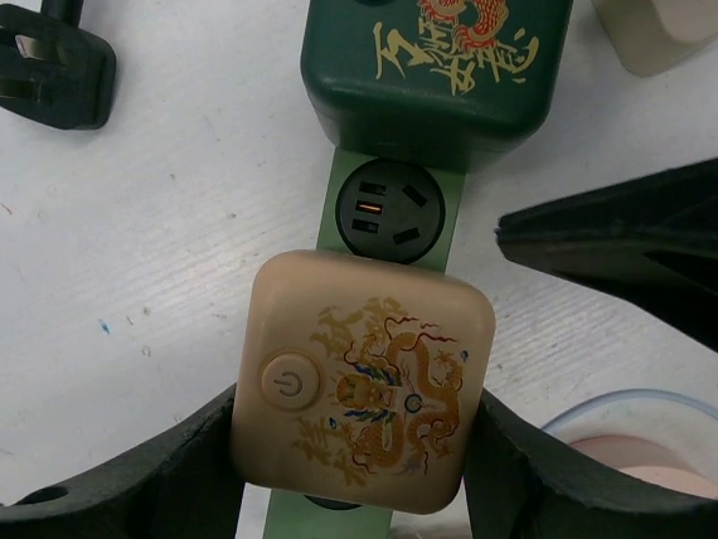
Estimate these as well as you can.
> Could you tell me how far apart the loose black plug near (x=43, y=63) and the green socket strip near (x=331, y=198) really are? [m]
Roughly 0.113 meters.
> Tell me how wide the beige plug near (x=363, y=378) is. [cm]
Just about 5.5 centimeters.
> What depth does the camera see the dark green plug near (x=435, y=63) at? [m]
Estimated at 0.106 meters.
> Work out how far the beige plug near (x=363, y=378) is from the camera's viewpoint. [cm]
Approximately 11.1 centimeters.
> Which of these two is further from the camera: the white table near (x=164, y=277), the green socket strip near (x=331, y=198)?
It would be the white table.
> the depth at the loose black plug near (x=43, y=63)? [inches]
Estimated at 6.6 inches.
